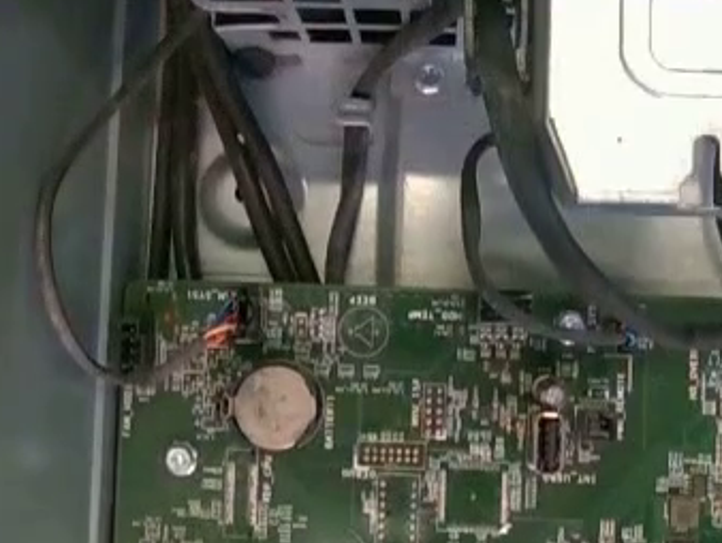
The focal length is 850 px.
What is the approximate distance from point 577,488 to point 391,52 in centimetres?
11.6

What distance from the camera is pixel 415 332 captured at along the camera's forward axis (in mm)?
208

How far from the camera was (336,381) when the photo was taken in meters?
0.209

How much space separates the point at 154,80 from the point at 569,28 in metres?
0.135

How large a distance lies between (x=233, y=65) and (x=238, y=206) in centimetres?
3.8

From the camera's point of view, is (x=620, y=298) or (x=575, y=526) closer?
(x=620, y=298)

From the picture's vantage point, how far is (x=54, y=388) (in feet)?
0.605

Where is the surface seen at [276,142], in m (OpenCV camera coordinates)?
(-0.022, -0.035, 0.232)

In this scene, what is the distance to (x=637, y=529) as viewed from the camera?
199mm

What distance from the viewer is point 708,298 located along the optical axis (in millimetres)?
201

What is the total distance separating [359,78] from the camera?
0.736 feet

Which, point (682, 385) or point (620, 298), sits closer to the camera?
point (620, 298)

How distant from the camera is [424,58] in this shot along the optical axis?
222 mm

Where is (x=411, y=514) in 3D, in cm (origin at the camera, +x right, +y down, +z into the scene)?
(1.2, 5.9, 20.5)

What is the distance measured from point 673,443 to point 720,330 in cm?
3.1

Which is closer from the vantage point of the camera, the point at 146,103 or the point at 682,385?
the point at 682,385

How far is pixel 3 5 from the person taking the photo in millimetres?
159

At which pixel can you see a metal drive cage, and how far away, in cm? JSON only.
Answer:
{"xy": [708, 11], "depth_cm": 12.6}
